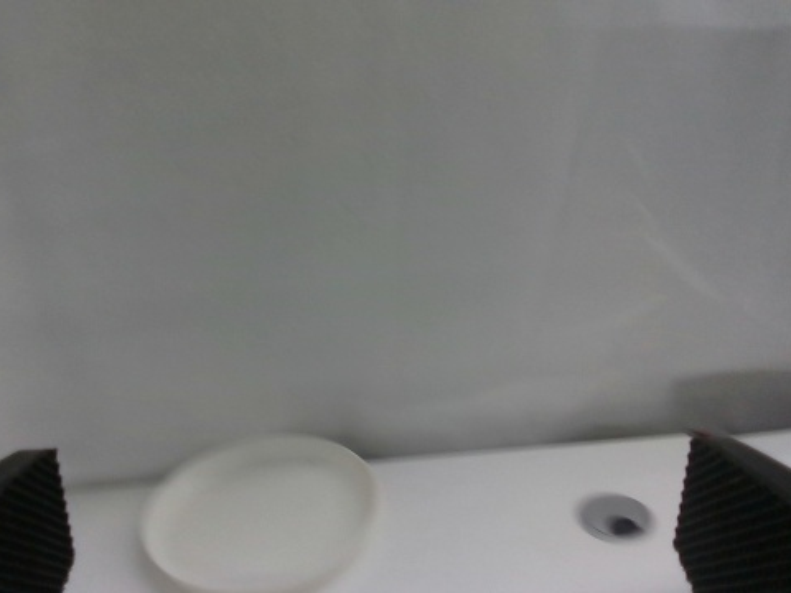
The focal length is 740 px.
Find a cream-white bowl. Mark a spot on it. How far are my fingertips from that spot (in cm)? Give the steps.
Where the fingertips would meet: pixel (385, 501), depth ≈ 11.9 cm
Cream-white bowl: pixel (261, 531), depth ≈ 58.9 cm
Forward = object depth - fingertip depth = 58.9 - 11.9 = 47.0 cm
Right of the fingertips ≈ -6.9 cm
Down from the fingertips ≈ 15.0 cm
Straight-line distance = √(forward² + right² + down²) = √(47.0² + (-6.9)² + 15.0²) = 49.8 cm
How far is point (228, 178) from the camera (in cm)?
57.7
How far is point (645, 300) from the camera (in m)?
0.67
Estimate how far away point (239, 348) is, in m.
0.64
